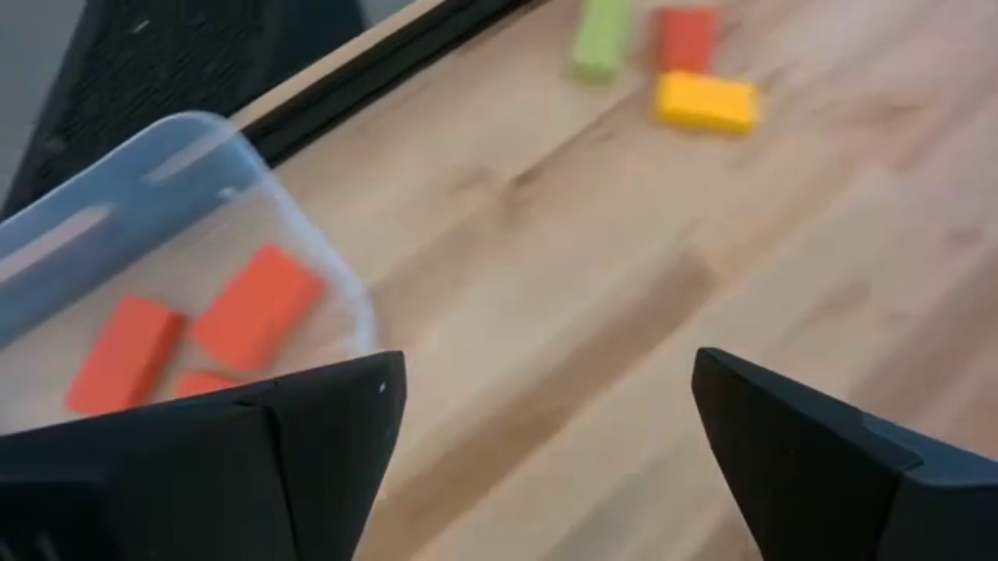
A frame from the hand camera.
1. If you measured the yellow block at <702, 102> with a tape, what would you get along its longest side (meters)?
about 0.065 m
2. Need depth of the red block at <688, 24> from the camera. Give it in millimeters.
about 321 mm
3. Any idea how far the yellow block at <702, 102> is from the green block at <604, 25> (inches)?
about 3.1 in
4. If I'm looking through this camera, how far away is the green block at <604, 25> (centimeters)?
about 32.3 cm
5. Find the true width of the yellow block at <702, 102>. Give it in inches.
about 1.3 in
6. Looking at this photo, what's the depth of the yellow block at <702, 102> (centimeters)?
about 31.5 cm
